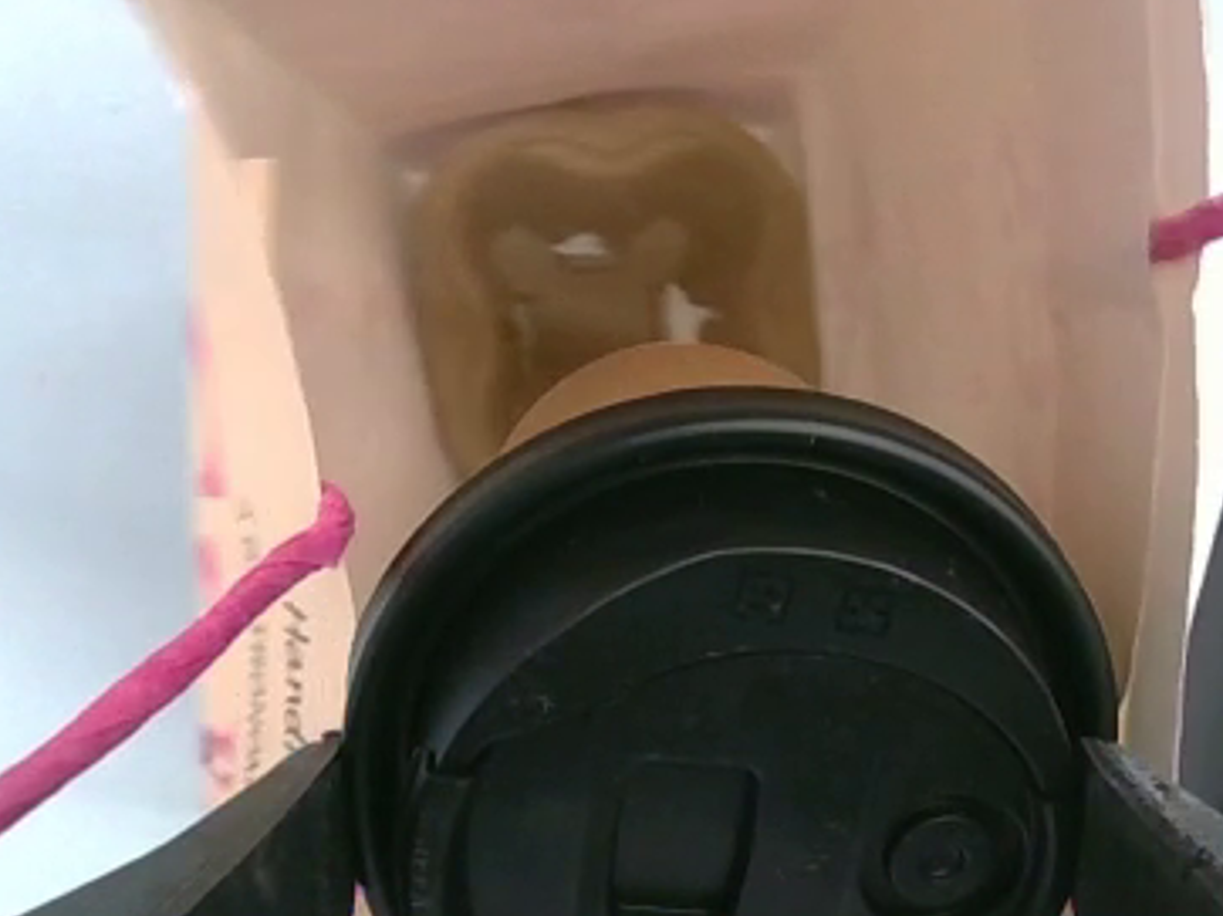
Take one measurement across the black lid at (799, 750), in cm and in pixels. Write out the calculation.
Physical size ~ 7.5 cm
Edges: (353, 750), (1079, 750)
Size in pixels = 1079 - 353 = 726 px
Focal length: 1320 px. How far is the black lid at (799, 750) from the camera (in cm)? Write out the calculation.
Distance = focal length * physical size / size in pixels = 1320 * 7.5 / 726 = 13.6 cm
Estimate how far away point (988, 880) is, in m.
0.141
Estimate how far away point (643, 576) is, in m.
0.123
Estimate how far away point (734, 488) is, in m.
0.131
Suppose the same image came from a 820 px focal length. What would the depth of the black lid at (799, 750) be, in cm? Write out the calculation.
Distance = focal length * physical size / size in pixels = 820 * 7.5 / 726 = 8.5 cm
